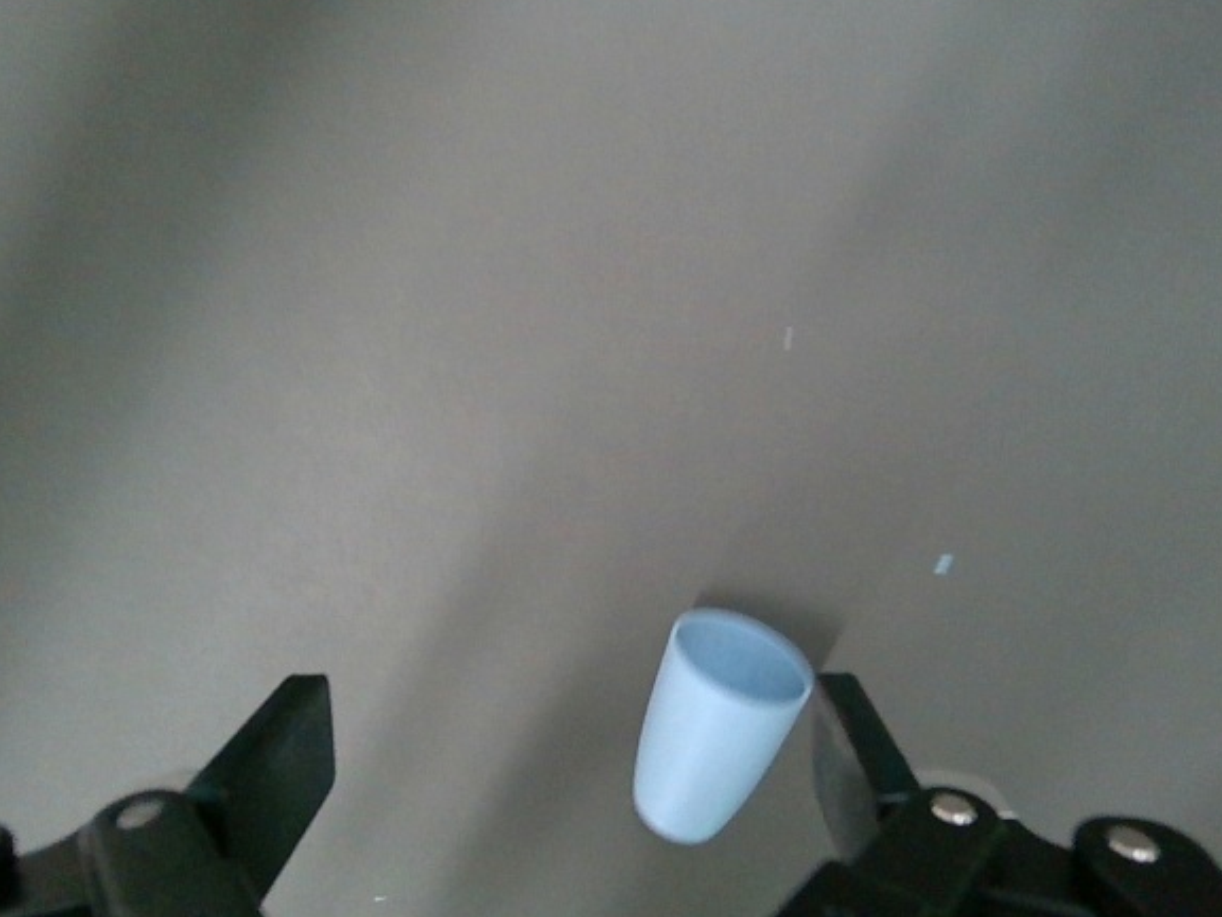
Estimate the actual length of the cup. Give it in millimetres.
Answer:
Around 123 millimeters
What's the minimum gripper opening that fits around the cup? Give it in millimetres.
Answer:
Around 68 millimeters
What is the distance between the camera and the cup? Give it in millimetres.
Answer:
Around 402 millimeters
